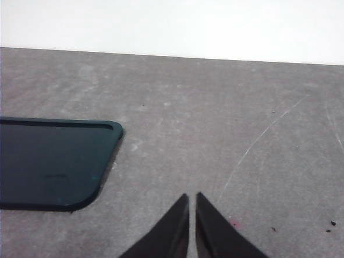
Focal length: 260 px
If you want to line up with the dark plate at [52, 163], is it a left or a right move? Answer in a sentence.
Compared with the jaws, the dark plate at [52, 163] is off to the left.
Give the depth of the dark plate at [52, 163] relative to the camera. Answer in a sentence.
The camera sees the dark plate at [52, 163] at a depth of 0.312 metres.
